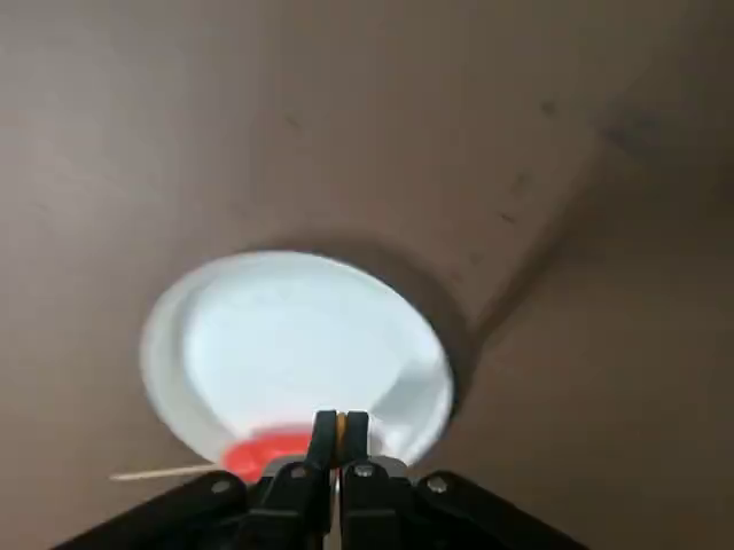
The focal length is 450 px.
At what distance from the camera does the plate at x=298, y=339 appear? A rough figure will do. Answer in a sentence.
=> The camera is 27 centimeters from the plate at x=298, y=339.
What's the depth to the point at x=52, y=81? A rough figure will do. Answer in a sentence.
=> The camera is 22 centimeters from the point at x=52, y=81.
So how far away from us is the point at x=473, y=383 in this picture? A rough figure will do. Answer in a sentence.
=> The point at x=473, y=383 sits about 28 centimeters away.
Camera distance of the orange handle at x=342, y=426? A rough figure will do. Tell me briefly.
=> Maybe 14 centimeters.
